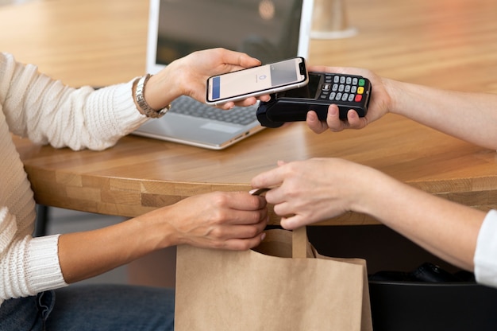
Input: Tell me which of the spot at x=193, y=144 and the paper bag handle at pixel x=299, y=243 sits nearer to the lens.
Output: The paper bag handle at pixel x=299, y=243
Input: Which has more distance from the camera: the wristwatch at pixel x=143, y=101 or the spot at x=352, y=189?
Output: The wristwatch at pixel x=143, y=101
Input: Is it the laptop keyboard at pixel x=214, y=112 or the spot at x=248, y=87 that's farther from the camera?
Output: The laptop keyboard at pixel x=214, y=112
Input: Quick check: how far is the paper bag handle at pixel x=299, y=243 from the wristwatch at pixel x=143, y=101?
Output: 0.4 m
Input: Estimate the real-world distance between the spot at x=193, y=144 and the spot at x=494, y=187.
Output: 0.5 m
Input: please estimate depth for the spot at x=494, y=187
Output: 1.5 m
